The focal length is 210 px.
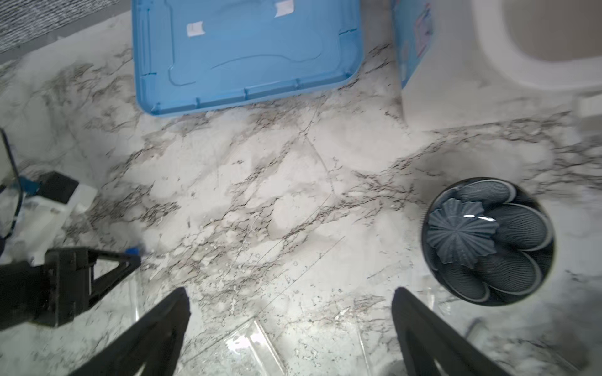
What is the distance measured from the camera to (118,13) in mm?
358

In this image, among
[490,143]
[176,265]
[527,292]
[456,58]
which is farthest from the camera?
[176,265]

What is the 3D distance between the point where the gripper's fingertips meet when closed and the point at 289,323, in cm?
22.7

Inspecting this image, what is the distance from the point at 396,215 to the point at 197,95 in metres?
0.321

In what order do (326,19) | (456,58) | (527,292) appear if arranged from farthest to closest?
(326,19) > (527,292) > (456,58)

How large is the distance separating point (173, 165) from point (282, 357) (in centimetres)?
29.7

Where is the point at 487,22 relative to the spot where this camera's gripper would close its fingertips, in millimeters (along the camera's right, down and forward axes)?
(100, -125, 12)

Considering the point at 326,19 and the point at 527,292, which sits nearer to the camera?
the point at 527,292

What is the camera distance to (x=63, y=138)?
35.5cm

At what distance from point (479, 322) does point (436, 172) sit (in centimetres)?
17.0

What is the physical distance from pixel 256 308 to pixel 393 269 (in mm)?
188

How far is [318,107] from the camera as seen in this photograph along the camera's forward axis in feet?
0.958

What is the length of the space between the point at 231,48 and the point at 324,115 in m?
0.167

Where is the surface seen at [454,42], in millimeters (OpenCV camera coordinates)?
(107, -85, 138)

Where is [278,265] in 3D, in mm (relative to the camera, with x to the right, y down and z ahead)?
(-18, 109, 288)

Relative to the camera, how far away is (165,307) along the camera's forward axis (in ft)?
0.262

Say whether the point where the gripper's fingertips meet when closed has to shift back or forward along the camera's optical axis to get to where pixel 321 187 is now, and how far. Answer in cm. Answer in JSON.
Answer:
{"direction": "forward", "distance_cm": 19.1}

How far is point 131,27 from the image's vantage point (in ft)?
1.141

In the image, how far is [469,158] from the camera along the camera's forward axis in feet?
0.850

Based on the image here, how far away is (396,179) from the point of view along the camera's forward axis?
0.889ft

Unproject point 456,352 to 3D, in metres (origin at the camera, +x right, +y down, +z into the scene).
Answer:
(0.047, 0.046, 0.060)

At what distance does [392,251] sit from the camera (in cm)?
26.7

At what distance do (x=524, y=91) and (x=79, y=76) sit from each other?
555 mm

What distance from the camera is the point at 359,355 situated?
10.46 inches

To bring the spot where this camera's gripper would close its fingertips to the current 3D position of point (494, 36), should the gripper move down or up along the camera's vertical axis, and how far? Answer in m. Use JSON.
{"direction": "up", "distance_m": 0.118}

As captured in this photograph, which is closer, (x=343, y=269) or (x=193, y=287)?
(x=343, y=269)

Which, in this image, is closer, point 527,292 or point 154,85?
point 527,292
